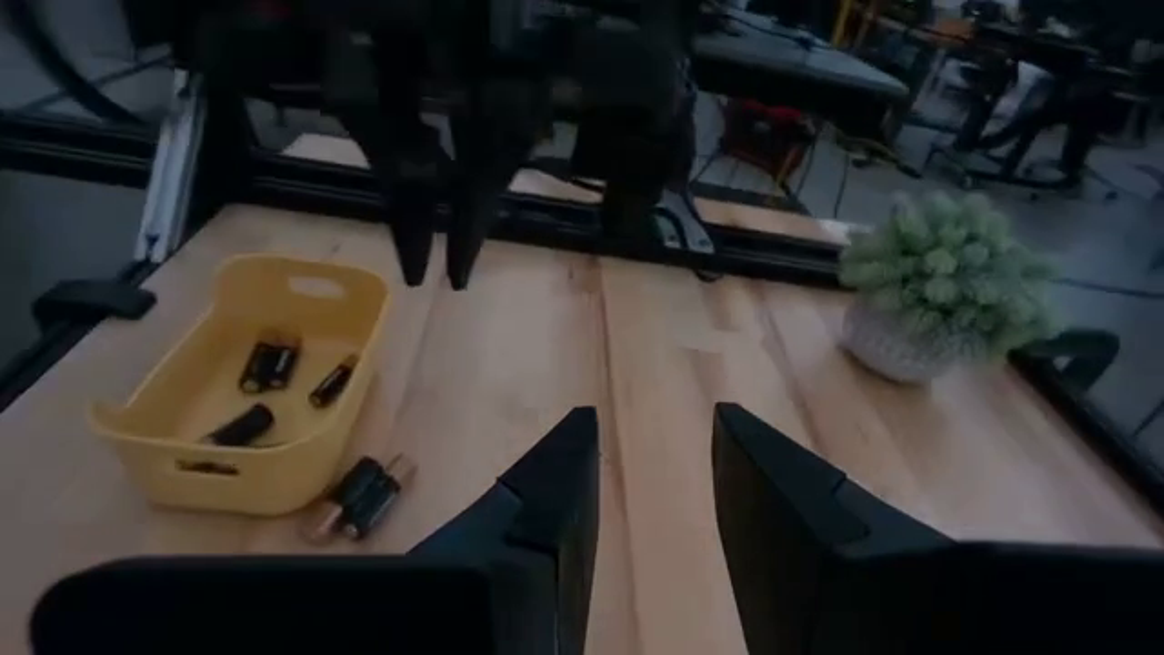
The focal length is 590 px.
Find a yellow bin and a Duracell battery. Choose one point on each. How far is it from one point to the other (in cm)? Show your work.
Yellow bin: pixel (313, 299), depth ≈ 37.8 cm
Duracell battery: pixel (321, 393), depth ≈ 34.9 cm
Offset in the image plane ≈ 6.0 cm
Depth offset = 37.8 - 34.9 = 2.9 cm
Total distance = √(offset in the image plane² + depth offset²) = √(6.0² + 2.9²) = 6.7 cm
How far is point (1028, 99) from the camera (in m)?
3.78
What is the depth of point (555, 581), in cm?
6.1
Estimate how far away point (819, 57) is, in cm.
86.9
